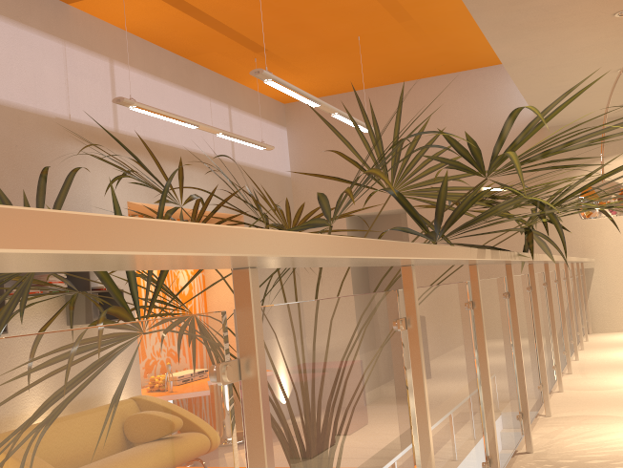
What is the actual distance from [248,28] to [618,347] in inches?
192

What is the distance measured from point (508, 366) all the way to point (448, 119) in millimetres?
7836

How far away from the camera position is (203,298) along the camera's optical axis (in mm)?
10408

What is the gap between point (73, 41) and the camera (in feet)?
23.9

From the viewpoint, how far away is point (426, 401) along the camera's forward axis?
2144mm

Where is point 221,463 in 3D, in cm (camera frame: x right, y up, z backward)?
(-12, -31, -115)

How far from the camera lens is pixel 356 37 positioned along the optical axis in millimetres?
9229

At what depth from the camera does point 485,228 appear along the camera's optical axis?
36.5ft

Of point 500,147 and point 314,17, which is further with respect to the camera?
point 314,17

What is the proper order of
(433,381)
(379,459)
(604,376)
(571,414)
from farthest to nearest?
1. (604,376)
2. (571,414)
3. (433,381)
4. (379,459)

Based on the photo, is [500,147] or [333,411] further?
[500,147]

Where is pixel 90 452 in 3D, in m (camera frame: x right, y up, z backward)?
(-0.23, -0.23, -0.87)

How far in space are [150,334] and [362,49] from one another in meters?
9.01

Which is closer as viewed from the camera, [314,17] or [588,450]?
[588,450]

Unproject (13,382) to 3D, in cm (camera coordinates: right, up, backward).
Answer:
(-28, -14, -77)

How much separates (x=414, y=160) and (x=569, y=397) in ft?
8.09

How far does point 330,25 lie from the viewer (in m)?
8.69

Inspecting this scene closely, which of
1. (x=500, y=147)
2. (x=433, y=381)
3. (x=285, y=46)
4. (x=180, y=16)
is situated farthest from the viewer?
(x=285, y=46)

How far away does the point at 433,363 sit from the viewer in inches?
95.9

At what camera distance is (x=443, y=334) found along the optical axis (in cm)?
260

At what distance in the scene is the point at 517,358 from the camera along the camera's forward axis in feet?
13.2

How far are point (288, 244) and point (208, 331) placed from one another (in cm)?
25

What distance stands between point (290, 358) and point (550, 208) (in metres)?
1.81
